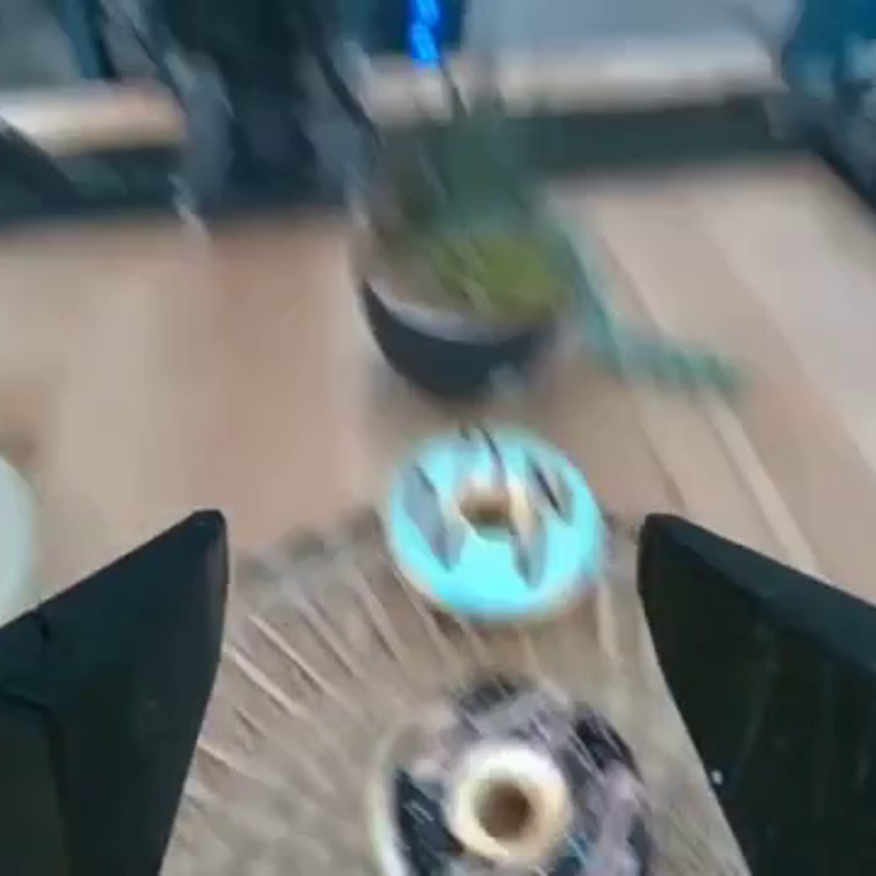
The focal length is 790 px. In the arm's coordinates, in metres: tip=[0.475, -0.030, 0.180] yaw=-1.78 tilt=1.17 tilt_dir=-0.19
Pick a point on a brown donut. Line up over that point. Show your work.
Brown donut: at (504, 794)
Going straight down, the gripper lands: below the picture
Error right in the picture ≈ 0.030 m
Error up in the picture ≈ 0.029 m
Picture right, in the arm's axes = (cos(yaw), sin(yaw)) = (cos(-1.78), sin(-1.78)) = (-0.208, -0.978)
Picture up, in the arm's axes = (-sin(yaw), cos(yaw)) = (0.978, -0.208)
Move = error right · picture right + error up · picture up = 0.030 · (-0.208, -0.978) + 0.029 · (0.978, -0.208) = (0.022, -0.035) m
Goal = tip + move = (0.475, -0.030) + (0.022, -0.035) = (0.497, -0.065) m
Distance to move = √(0.022² + (-0.035)²) = 0.041 m
Lined up already (within 0.02 m)? 0.041 ≥ 0.02, so no
